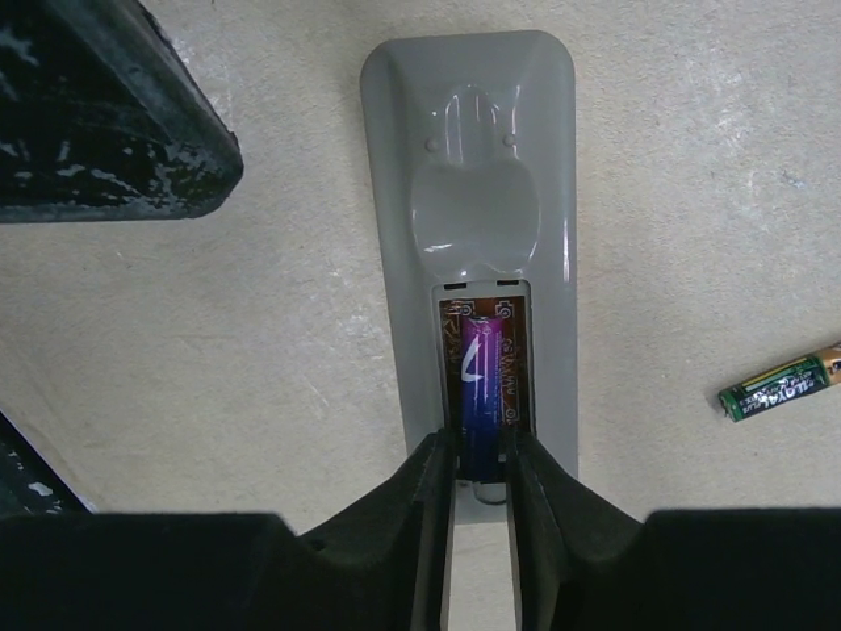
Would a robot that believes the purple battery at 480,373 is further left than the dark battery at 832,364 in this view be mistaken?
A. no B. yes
A.
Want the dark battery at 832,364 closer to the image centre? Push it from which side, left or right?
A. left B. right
B.
